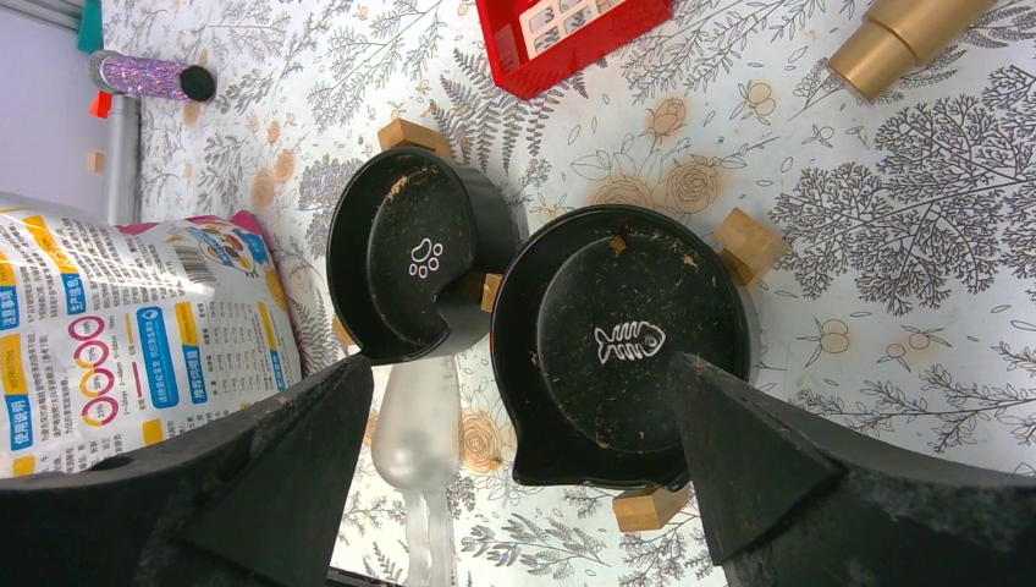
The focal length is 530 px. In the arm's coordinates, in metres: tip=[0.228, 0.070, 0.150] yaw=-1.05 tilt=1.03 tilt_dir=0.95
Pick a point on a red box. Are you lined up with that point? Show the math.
Red box: at (523, 73)
Where the gripper would land if lowered straight down: (670, 341)
Offset right in the picture: about -0.084 m
Offset up in the picture: about 0.149 m
Picture right, in the arm's axes = (cos(yaw), sin(yaw)) = (cos(-1.05), sin(-1.05)) = (0.498, -0.867)
Picture up, in the arm's axes = (-sin(yaw), cos(yaw)) = (0.867, 0.498)
Move = offset right * picture right + offset up * picture up = -0.084 * (0.498, -0.867) + 0.149 * (0.867, 0.498) = (0.087, 0.147) m
Goal = tip + move = (0.228, 0.070) + (0.087, 0.147) = (0.315, 0.217) m
Distance to move = sqrt(0.087^2 + 0.147^2) = 0.171 m
Lined up (within 0.02 m)? 0.171 >= 0.02, so no
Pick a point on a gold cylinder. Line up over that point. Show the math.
Gold cylinder: at (911, 27)
Where the gripper would land if lowered straight down: (670, 341)
Offset right in the picture: about 0.095 m
Offset up in the picture: about 0.120 m
Picture right, in the arm's axes = (cos(yaw), sin(yaw)) = (cos(-1.05), sin(-1.05)) = (0.498, -0.867)
Picture up, in the arm's axes = (-sin(yaw), cos(yaw)) = (0.867, 0.498)
Move = offset right * picture right + offset up * picture up = 0.095 * (0.498, -0.867) + 0.120 * (0.867, 0.498) = (0.151, -0.023) m
Goal = tip + move = (0.228, 0.070) + (0.151, -0.023) = (0.379, 0.047) m
Distance to move = sqrt(0.151^2 + (-0.023)^2) = 0.153 m
Lined up already (within 0.02 m)? 0.153 >= 0.02, so no
